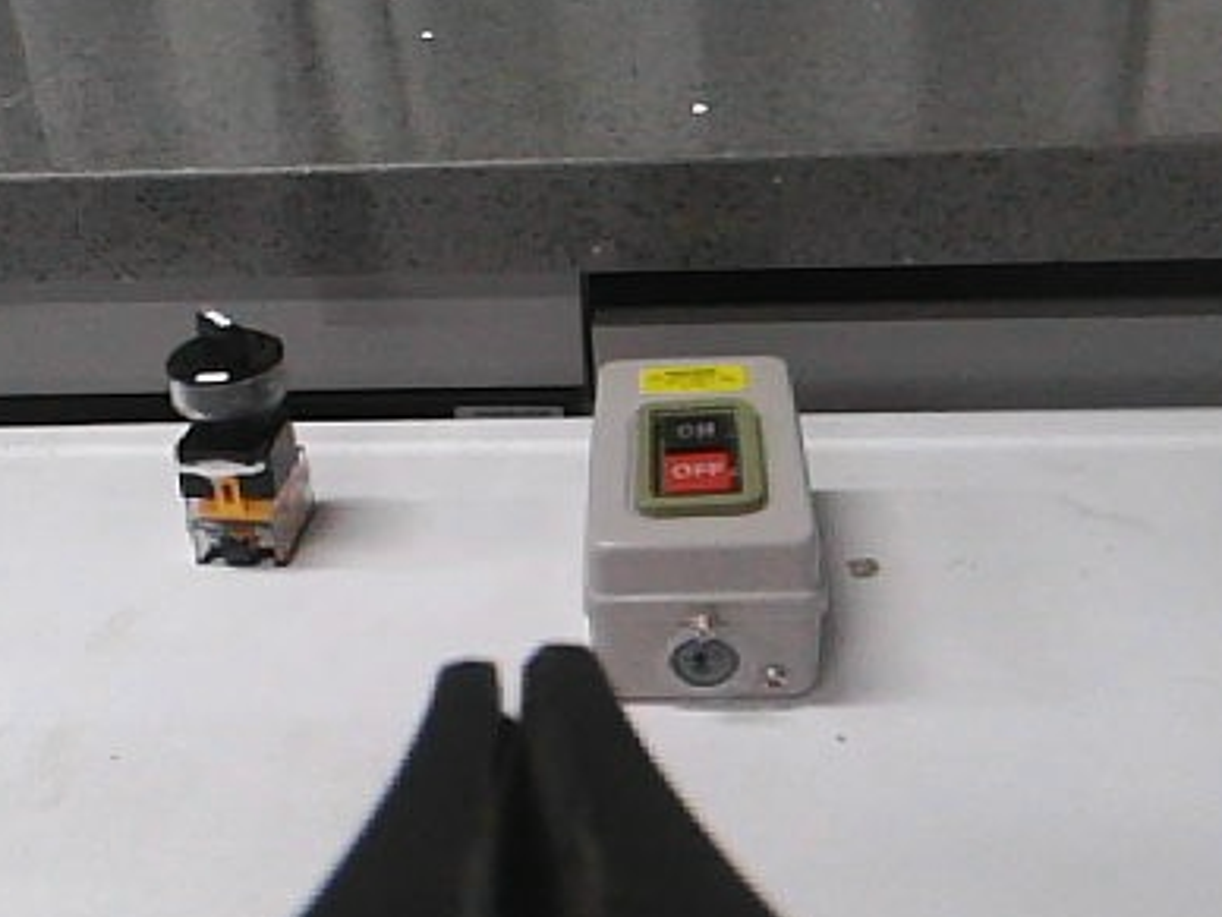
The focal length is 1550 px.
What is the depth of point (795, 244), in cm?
49.1
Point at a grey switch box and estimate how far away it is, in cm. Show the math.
Position in the image: (707, 590)
Edge pixels: (587, 527), (817, 527)
Size in the image = 817 - 587 = 230 px
Real size: about 5.6 cm
Depth = focal length * real size / size in the image = 1550 * 5.6 / 230 = 37.7 cm
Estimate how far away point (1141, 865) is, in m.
0.336
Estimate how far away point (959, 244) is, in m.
0.483
